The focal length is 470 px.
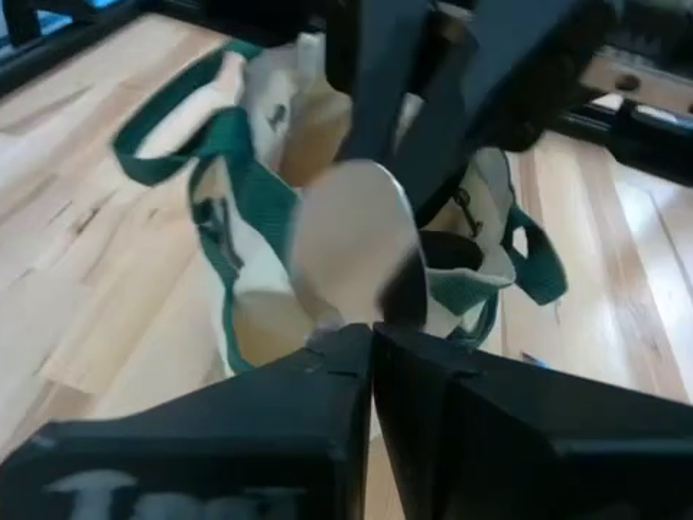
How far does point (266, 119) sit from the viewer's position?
0.792 feet

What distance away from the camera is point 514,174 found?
1.584 ft

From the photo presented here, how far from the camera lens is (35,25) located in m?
0.478

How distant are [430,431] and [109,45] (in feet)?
1.852

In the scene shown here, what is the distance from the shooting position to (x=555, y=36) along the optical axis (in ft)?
0.357

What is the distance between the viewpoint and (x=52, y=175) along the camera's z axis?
13.38 inches

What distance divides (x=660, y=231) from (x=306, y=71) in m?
0.394

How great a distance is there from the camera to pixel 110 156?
1.209 feet

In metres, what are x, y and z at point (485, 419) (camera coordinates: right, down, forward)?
(0.016, 0.018, 0.053)

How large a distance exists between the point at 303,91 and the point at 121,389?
7.52 inches

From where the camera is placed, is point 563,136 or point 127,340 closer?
point 127,340

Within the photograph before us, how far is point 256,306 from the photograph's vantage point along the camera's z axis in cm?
16.7

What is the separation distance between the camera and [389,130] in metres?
0.105

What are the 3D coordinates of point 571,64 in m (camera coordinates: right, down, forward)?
(0.055, -0.048, 0.117)

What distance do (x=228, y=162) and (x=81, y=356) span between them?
16.3 cm

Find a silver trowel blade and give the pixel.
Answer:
[355, 252]

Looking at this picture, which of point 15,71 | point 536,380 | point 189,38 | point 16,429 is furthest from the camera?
point 189,38

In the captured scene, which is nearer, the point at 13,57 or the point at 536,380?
the point at 536,380
